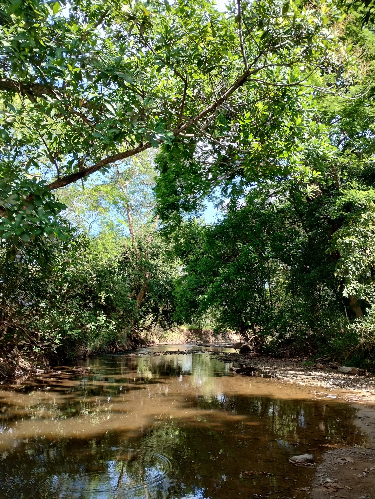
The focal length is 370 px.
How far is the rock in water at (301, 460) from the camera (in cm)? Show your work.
Endpoints: (288, 458), (313, 460)
Physical size ≈ 28.3 cm
Apparent size = √((313 - 288)² + (460 - 458)²) = 25 px
Distance from the camera = focal length × physical size / apparent size = 370 × 28.3 / 25 = 418.8 cm
